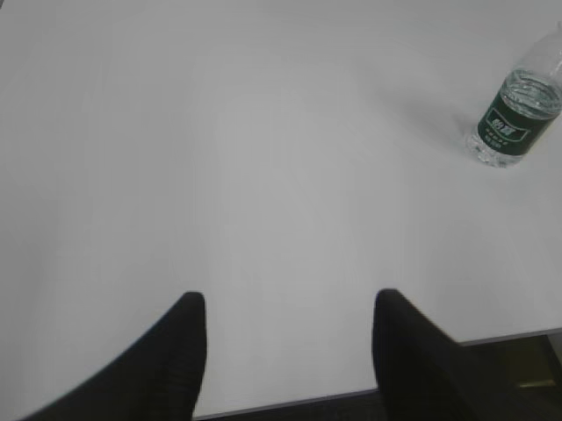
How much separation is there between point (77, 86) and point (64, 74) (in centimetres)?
3.1

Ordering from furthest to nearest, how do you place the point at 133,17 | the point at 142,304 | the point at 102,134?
the point at 133,17 → the point at 102,134 → the point at 142,304

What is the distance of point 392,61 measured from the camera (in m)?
0.579

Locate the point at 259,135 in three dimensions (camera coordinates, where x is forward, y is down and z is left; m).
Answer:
(0.499, -0.070, 0.025)

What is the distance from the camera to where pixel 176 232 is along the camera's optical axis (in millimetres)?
422

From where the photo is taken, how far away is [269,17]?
0.633 meters

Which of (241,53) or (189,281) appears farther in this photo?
(241,53)

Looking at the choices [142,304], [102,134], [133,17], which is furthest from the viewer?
[133,17]

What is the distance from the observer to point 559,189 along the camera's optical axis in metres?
0.463

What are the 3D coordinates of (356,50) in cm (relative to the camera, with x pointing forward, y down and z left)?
(59.2, -19.9, -10.4)

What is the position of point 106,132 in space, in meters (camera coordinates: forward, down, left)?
(0.496, -0.073, 0.199)

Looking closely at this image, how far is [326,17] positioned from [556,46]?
0.336m

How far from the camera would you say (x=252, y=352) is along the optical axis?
35.8 centimetres

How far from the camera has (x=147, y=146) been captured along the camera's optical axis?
485mm

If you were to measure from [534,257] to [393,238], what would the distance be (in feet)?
0.435

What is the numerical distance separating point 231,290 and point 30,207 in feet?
0.732

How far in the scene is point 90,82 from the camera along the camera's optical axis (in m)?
0.543

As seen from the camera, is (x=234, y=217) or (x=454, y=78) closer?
(x=234, y=217)

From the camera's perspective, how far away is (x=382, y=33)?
2.016ft

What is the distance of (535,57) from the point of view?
39.4 centimetres

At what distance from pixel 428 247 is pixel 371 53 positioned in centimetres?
29.9

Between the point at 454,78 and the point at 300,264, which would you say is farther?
the point at 454,78

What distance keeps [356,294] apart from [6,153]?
1.309 feet
